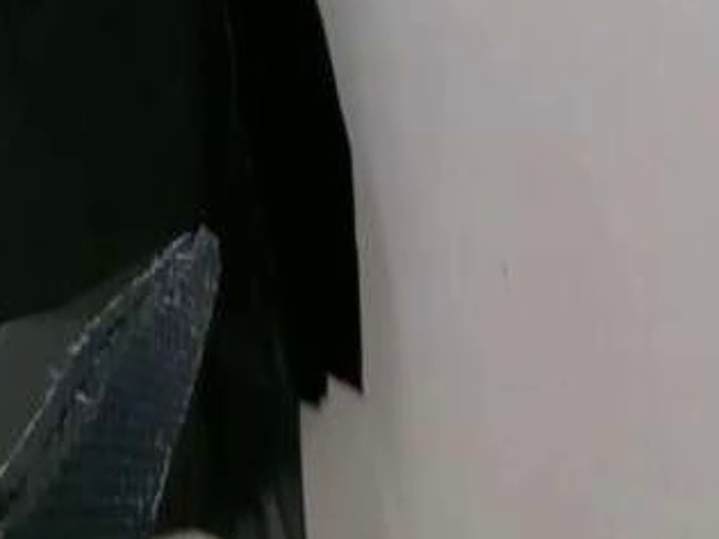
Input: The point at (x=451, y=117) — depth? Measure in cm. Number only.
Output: 46.4
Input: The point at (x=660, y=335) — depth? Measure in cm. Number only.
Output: 46.6
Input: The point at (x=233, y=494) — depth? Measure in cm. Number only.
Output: 50.8
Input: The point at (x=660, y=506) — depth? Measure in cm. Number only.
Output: 48.6
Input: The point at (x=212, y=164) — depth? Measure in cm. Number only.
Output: 46.1
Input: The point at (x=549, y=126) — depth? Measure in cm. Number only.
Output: 45.4
